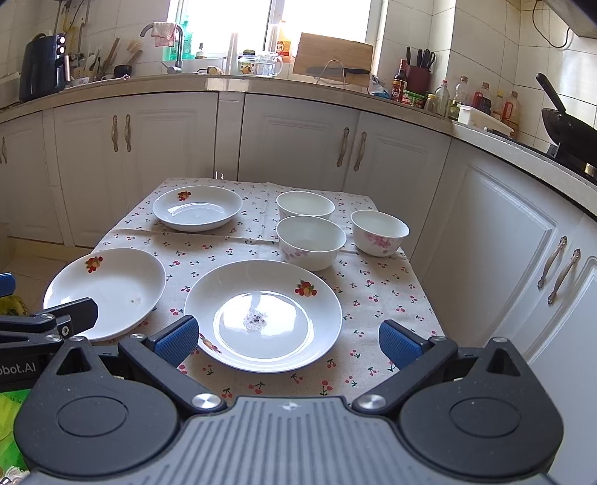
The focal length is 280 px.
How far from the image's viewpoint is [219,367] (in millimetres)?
263

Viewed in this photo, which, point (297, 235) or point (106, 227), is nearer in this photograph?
point (297, 235)

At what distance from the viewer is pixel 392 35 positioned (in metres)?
1.083

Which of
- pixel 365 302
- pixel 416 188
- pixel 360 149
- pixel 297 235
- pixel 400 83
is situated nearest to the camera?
pixel 365 302

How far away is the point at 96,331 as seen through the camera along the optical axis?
0.863 feet

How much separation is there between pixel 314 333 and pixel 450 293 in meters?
0.752

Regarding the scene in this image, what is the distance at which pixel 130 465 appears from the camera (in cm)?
3.0

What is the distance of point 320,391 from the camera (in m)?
0.255

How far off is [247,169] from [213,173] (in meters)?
0.121

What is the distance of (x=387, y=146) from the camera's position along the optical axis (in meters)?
0.911

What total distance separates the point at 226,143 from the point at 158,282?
689 mm

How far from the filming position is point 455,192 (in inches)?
34.66

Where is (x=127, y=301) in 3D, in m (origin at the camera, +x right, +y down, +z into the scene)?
(-0.222, 0.075, 0.312)

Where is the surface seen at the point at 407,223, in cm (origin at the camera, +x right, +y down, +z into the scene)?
(44.0, -8.1, 107.9)

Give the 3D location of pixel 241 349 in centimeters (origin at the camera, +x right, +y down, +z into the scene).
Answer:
(-6.1, 11.5, 28.3)

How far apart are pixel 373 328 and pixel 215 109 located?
0.819 m

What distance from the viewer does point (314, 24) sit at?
1.129 meters

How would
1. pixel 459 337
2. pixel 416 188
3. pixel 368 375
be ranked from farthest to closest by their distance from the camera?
pixel 416 188 > pixel 459 337 > pixel 368 375

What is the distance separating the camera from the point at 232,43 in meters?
1.035

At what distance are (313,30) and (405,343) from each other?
1546 millimetres

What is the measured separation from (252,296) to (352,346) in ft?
0.465

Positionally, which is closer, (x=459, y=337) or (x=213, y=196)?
(x=213, y=196)

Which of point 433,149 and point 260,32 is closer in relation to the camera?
point 433,149
